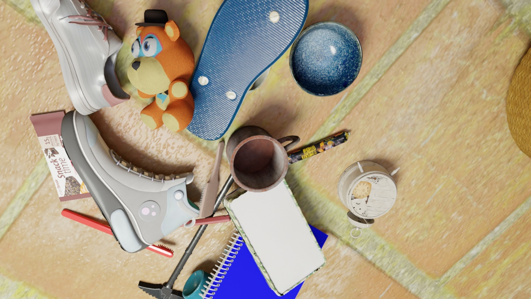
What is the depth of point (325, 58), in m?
0.575
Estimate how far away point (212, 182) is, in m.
0.657
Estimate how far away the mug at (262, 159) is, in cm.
62.4
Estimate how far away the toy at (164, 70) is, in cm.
56.8
